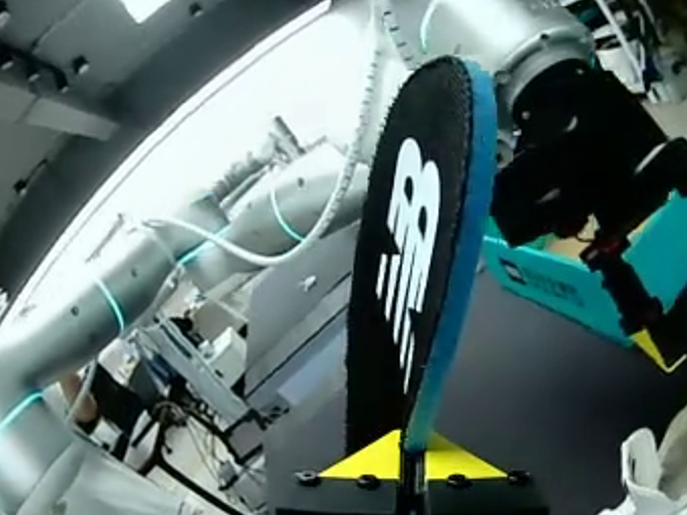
<question>Give me the range from the camera to the point at <653, 39>. Give it in metres.</question>
<answer>The range from the camera to the point at <653, 39> is 2.22 m.</answer>
<question>I'd like the distance from the camera to the point at <312, 293>. Give it in metres.</question>
<answer>In this image, the depth of the point at <312, 293> is roughly 1.68 m.</answer>
<question>Is the point at <227, 122> nearer to the point the photo was taken from than the point at <219, 194>? Answer yes or no.</question>
<answer>no</answer>
<question>What depth would a depth sensor at the camera report for the point at <67, 150> (metres)?</question>
<answer>The distance from the camera to the point at <67, 150> is 4.19 m.</answer>
<question>Work out whether the point at <97, 61> or the point at <364, 9> is the more distant one.</question>
<answer>Given the point at <97, 61> and the point at <364, 9>, the farther one from the lens is the point at <364, 9>.</answer>
<question>Can you estimate how far the point at <364, 9> is from the point at <312, 293> (metres)?</question>
<answer>The 3D distance between the point at <312, 293> and the point at <364, 9> comes to 4.26 m.</answer>
<question>Between the point at <653, 39> and the point at <219, 194>, what's the distance (metres)?</question>
<answer>Measured point to point, the point at <653, 39> and the point at <219, 194> are 3.11 m apart.</answer>
<question>Kindly provide the distance between the point at <67, 150> and the point at <97, 61>. Give it in metres.</question>
<answer>Between the point at <67, 150> and the point at <97, 61>, the distance is 1.30 m.</answer>
